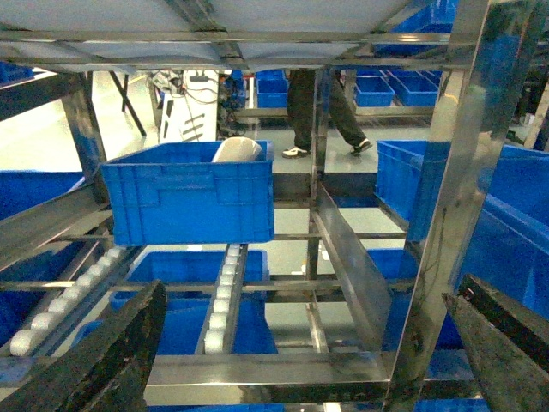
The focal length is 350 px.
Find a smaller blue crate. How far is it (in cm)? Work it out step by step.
Location: (189, 201)
Edge pixels: (109, 194), (273, 191)
Apparent span = √((273 - 109)² + (194 - 191)²) = 164 px
Real span ≈ 30.8 cm
Distance from the camera = focal length × real span / apparent span = 350 × 30.8 / 164 = 65.7 cm
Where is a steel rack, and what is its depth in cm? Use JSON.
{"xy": [446, 171], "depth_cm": 25.6}
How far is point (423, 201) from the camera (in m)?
0.286
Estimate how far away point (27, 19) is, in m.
0.368
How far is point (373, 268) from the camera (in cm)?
51.4
